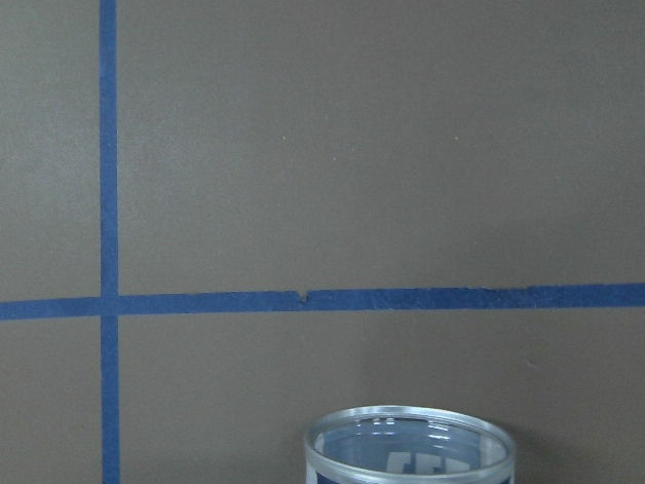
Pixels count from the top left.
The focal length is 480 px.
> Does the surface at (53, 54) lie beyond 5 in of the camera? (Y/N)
Y
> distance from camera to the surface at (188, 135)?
Looking through the camera, the surface at (188, 135) is about 0.247 m away.
